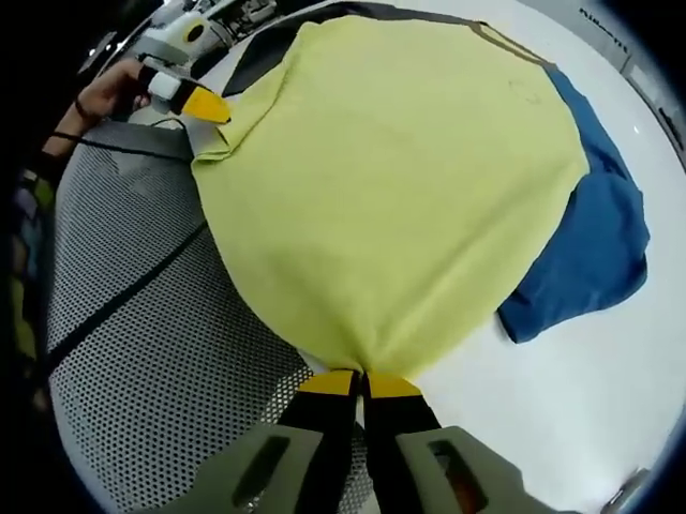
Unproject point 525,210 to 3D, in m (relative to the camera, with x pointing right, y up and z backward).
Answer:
(0.101, 0.034, -0.104)

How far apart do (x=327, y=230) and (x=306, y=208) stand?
21mm

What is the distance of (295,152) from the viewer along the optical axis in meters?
0.142

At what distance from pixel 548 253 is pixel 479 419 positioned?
0.110 metres

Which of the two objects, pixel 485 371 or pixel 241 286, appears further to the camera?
pixel 241 286

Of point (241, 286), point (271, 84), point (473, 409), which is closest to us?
point (473, 409)

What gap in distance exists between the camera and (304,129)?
145 mm

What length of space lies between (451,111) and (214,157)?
7.95 inches

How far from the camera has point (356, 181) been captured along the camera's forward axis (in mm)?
128

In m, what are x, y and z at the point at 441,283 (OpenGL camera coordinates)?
(0.043, -0.008, -0.110)

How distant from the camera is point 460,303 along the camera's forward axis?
107 millimetres

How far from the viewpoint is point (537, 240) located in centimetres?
10.0

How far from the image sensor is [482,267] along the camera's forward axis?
0.107 m

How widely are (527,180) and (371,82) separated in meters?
0.143

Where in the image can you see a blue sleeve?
(601, 246)

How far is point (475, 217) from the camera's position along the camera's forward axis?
11.3 cm

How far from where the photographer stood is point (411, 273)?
0.116m

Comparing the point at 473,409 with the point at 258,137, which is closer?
the point at 473,409
